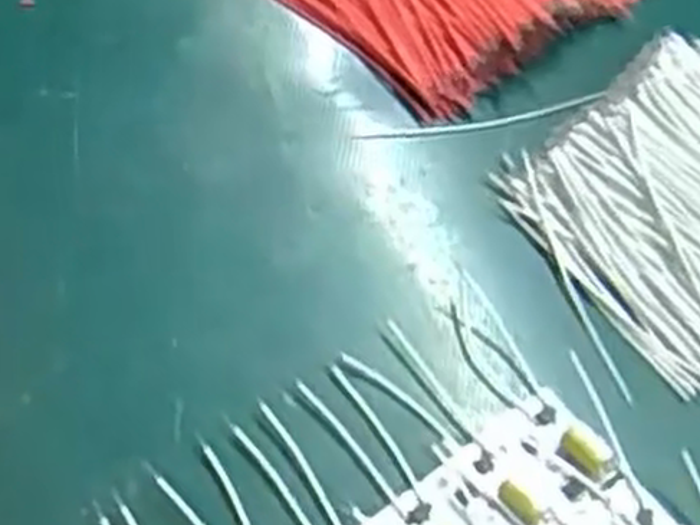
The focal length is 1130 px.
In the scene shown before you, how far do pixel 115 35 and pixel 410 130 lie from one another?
0.337ft

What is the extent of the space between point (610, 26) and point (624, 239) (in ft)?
0.308

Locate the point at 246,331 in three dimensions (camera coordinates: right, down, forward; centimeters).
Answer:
(-2.9, 1.9, 31.7)

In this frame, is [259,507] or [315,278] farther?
[315,278]

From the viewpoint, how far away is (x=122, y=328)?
31.6cm

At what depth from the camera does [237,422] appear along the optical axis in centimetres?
30.0

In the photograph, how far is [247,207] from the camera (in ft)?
1.118

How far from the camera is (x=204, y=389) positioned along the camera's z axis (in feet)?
0.998

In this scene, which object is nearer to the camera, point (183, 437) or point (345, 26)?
point (183, 437)

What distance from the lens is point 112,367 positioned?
308 mm

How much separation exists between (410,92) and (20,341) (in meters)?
0.144

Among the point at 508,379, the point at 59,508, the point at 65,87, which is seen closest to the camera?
the point at 59,508

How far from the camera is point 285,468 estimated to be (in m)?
0.296

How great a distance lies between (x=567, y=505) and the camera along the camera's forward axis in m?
0.297

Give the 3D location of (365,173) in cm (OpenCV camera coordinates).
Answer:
(0.5, -2.7, 34.8)

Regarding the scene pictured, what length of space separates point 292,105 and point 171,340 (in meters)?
0.091

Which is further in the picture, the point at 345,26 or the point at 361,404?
the point at 345,26

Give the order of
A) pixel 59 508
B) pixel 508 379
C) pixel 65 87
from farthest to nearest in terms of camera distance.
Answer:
pixel 65 87 > pixel 508 379 > pixel 59 508

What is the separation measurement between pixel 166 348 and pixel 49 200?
0.062m

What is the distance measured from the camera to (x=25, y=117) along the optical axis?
1.138 feet

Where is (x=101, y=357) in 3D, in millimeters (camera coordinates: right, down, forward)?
(-68, 26, 309)

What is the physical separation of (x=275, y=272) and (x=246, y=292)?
1.1cm

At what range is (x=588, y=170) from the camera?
33.9 cm
